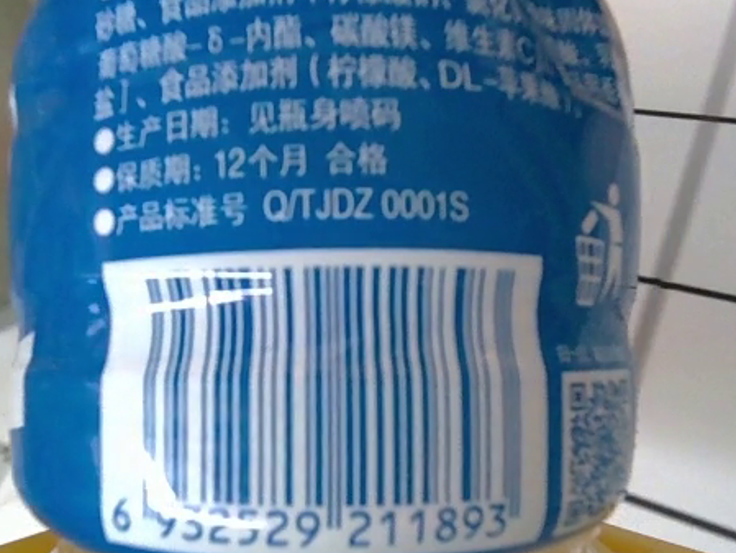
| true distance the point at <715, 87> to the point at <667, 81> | 1 in. |
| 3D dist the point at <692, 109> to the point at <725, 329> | 5 in. |
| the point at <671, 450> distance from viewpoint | 11 in. |
